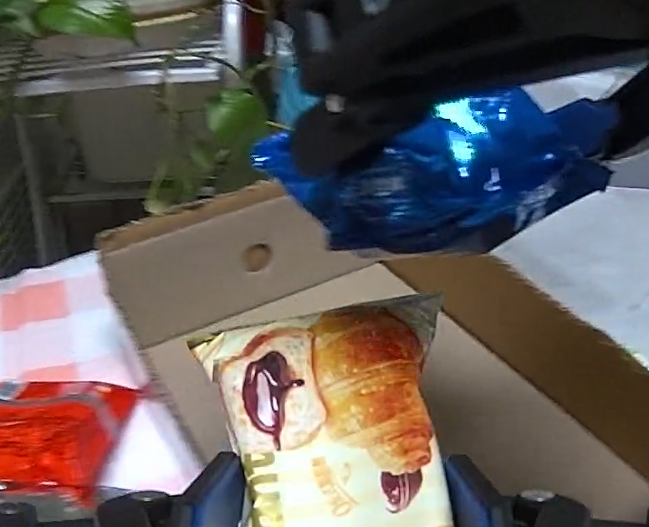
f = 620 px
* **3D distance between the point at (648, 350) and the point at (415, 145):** 63.9 cm
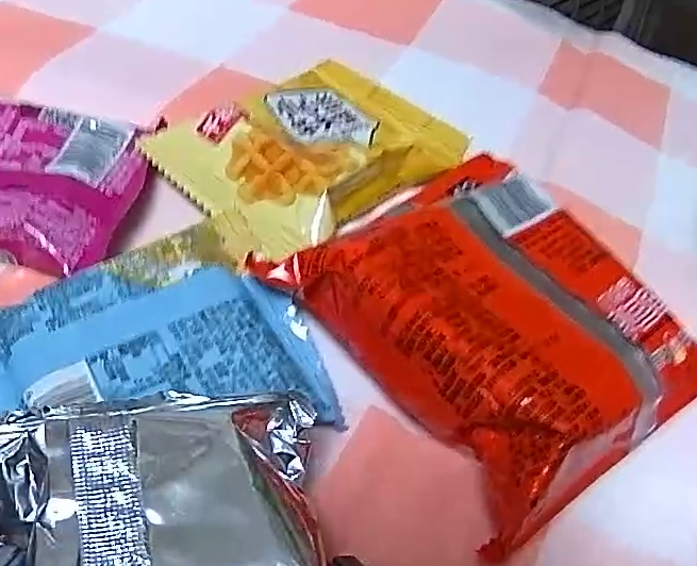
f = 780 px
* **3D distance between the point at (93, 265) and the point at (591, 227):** 15.8 cm
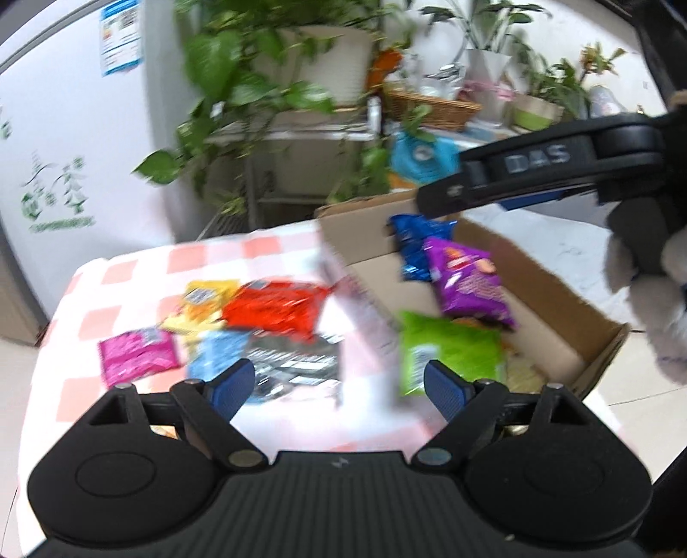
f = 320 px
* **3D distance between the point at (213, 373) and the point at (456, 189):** 22.4 cm
